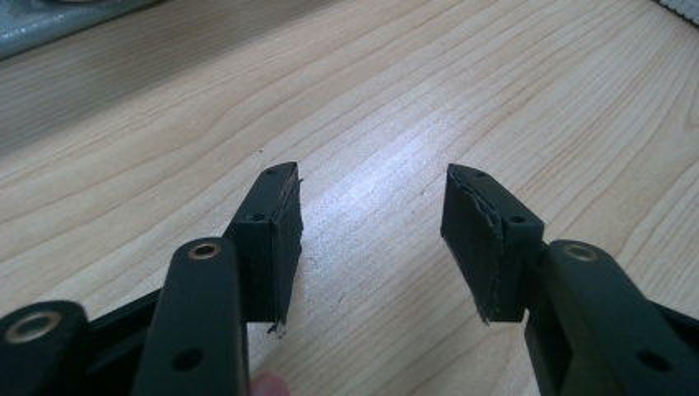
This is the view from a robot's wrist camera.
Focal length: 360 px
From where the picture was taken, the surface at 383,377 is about 108 mm away.
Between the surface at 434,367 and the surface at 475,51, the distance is 144 mm.
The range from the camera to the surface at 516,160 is 148 mm.
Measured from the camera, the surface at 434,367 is 110 mm away.
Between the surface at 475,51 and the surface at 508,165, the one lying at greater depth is the surface at 475,51.
